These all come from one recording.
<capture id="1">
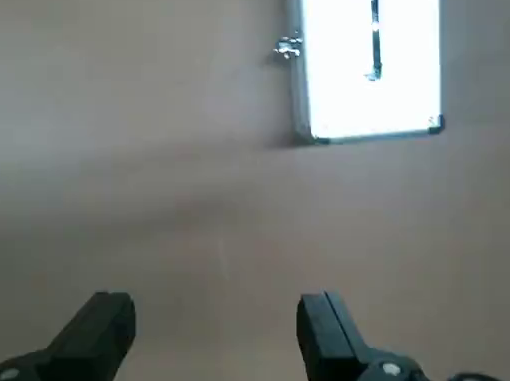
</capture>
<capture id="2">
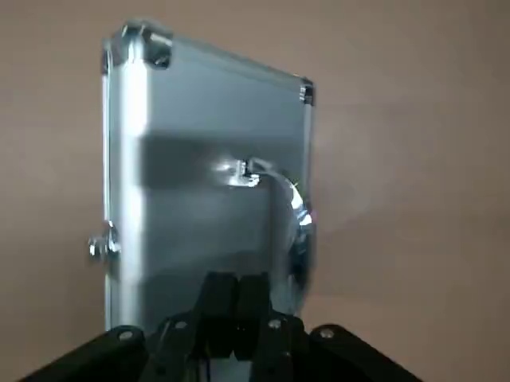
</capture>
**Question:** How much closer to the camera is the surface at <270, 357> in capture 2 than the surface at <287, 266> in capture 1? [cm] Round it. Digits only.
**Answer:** 56

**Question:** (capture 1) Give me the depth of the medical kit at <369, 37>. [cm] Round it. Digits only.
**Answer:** 48

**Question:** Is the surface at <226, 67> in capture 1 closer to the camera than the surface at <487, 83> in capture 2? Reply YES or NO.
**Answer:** NO

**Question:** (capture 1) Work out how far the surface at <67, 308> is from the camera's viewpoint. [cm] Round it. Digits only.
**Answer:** 67

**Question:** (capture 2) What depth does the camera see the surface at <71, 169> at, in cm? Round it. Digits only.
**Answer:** 42

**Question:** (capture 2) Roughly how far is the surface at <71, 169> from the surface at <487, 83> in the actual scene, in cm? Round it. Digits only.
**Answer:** 55

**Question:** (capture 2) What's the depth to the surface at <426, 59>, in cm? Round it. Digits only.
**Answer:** 38

